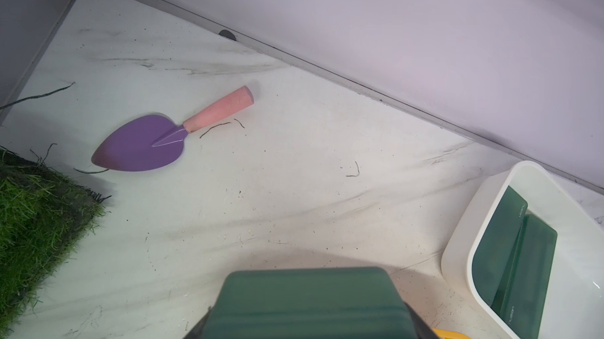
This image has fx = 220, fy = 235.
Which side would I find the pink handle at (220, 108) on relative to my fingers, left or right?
left
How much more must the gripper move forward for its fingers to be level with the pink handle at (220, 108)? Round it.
about 10in
